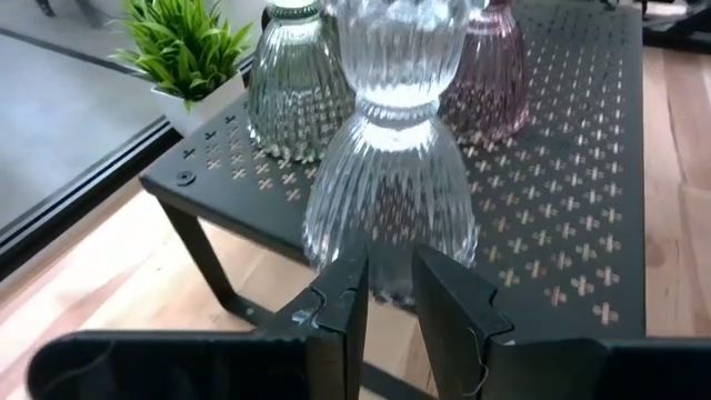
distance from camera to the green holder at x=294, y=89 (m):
0.162
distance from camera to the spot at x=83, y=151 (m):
1.757
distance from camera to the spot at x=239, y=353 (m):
0.035
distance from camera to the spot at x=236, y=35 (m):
0.342
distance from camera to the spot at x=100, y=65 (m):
2.352
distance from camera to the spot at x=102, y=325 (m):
0.269
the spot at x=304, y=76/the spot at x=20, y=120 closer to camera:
spot at x=304, y=76
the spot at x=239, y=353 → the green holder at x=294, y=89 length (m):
0.144
